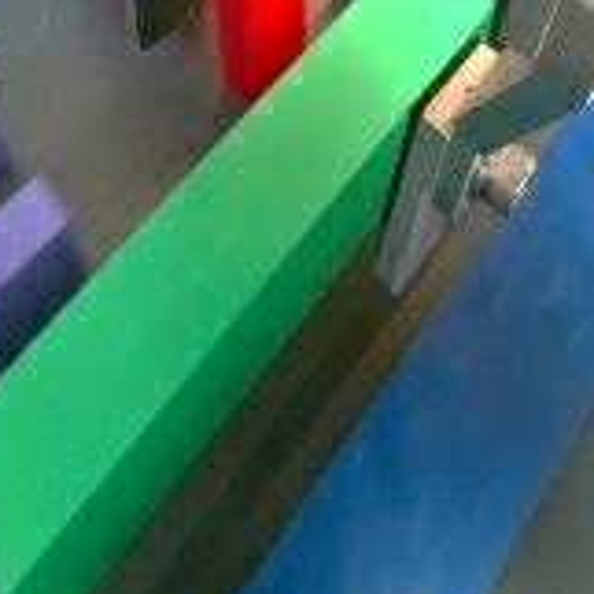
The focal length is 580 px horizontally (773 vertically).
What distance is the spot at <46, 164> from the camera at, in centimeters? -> ~22.1 centimeters.
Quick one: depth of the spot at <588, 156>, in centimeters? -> ~17.2 centimeters.
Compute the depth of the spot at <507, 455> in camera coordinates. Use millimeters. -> ~139 millimeters.
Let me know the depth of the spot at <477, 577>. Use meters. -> ~0.129 meters.
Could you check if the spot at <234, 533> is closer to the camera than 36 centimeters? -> Yes.
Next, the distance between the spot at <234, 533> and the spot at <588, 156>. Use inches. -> ~5.1 inches.
